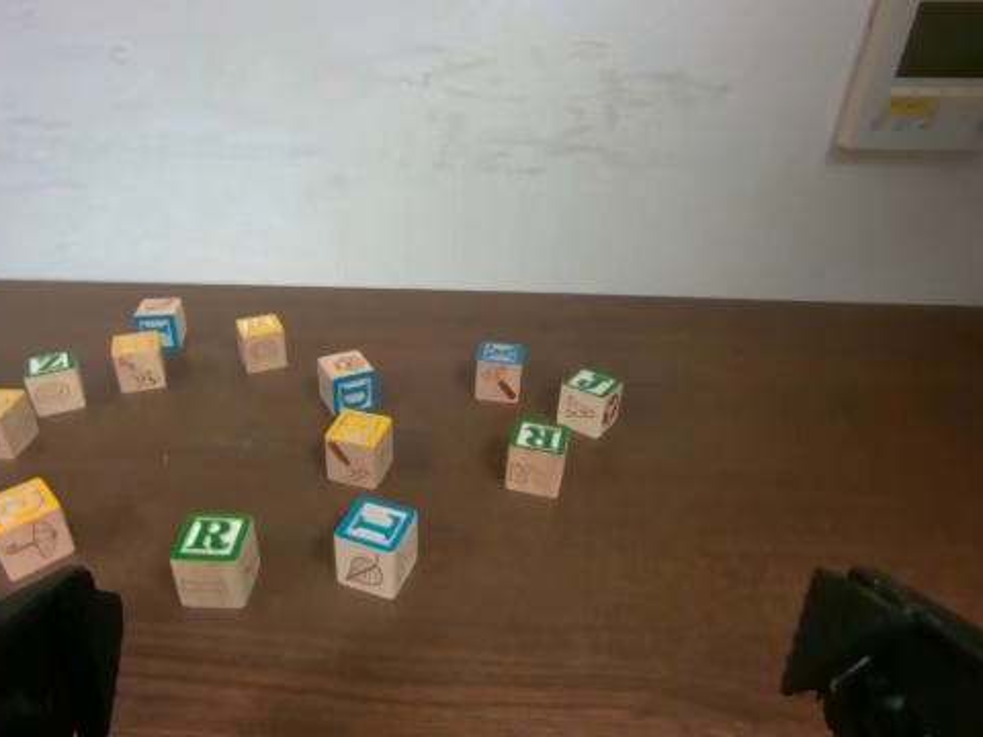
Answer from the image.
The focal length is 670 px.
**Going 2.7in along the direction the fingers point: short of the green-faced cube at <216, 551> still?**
yep

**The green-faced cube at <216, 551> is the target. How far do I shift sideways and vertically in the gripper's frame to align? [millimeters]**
left: 95; down: 127

